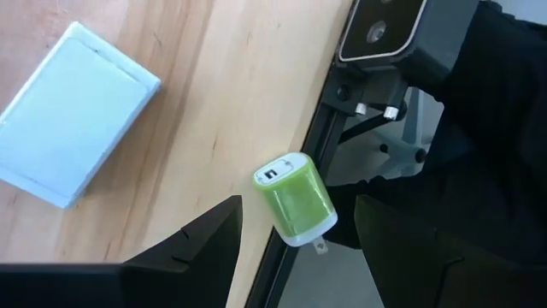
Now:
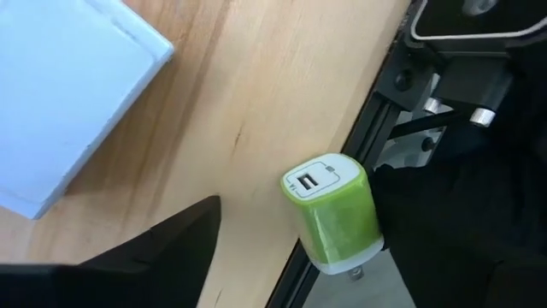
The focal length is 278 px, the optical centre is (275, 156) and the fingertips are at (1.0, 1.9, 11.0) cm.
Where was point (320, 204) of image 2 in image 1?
[278, 188]
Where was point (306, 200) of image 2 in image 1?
[267, 185]
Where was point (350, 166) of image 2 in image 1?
[302, 158]
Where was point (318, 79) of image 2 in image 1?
[274, 96]
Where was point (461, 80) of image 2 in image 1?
[377, 88]
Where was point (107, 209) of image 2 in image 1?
[116, 205]
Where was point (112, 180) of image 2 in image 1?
[119, 182]
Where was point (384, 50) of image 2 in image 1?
[324, 71]
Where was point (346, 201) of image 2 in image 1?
[297, 181]
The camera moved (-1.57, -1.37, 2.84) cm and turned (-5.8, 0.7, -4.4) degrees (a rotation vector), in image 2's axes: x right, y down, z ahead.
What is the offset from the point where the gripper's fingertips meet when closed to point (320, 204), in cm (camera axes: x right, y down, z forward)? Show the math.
In image 1: (278, 188)
Lens distortion: small
Corrected for the turn = (278, 188) rotated by (5.8, -0.7, 4.4) degrees = (273, 160)
Parallax in x = 273 - 320 = -47 px
Pixels from centre = 273 - 275 = -2 px
Depth = (focal length * move right - pixels from centre * move ahead) / parallax = (278 * (-1.57) - (-2) * 2.84) / (-47) = (-436.46 - (-5.68)) / (-47) = -430.78 / (-47) = 9.2 cm
Right of the camera = (x - centre x) * depth / focal length = (320 - 275) * 9.2 / 278 = 1.5 cm
Down from the camera = (y - centre y) * depth / focal length = (204 - 156) * 9.2 / 278 = 1.6 cm
Offset = (right, down, depth) - fingertips = (1.5, 1.6, 9.2) - (1.0, 1.9, 11.0) = (0.5, -0.3, -1.8) cm
If I closed now, would that point be between the fingertips? yes
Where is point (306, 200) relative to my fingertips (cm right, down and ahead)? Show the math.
In image 1: (267, 185)
Lens distortion: small
Corrected for the turn = (267, 185) rotated by (5.8, -0.7, 4.4) degrees = (263, 156)
Parallax in y = 156 - 200 = -44 px
Pixels from centre = 156 - 156 = 0 px
Depth = (focal length * move down - pixels from centre * move ahead) / parallax = (278 * (-1.37) - 0 * 2.84) / (-44) = (-380.86 - 0) / (-44) = -380.86 / (-44) = 8.7 cm
Right of the camera = (x - centre x) * depth / focal length = (306 - 275) * 8.7 / 278 = 1.0 cm
Down from the camera = (y - centre y) * depth / focal length = (200 - 156) * 8.7 / 278 = 1.4 cm
Offset = (right, down, depth) - fingertips = (1.0, 1.4, 8.7) - (1.0, 1.9, 11.0) = (0.0, -0.5, -2.3) cm
If I closed now, would that point be between the fingertips? maybe
